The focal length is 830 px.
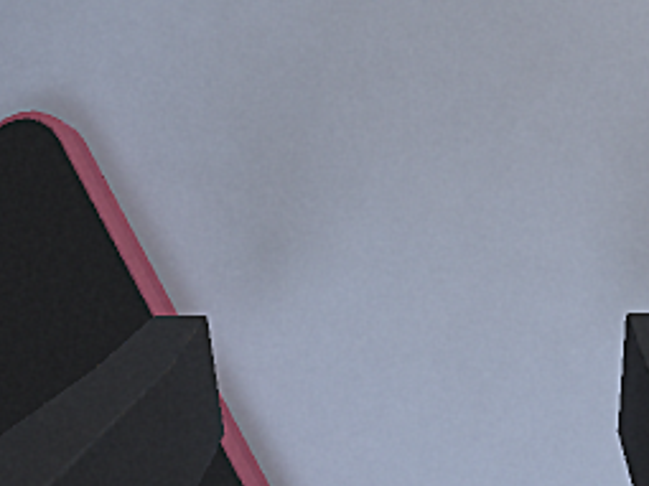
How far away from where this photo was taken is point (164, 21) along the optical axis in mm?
180

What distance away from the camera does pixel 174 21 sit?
17.9 centimetres

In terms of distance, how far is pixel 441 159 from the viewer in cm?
16.2

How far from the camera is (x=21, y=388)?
16.6 cm

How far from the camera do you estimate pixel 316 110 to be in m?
0.169

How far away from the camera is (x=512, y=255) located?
0.511 feet

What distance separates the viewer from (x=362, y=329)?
0.160m
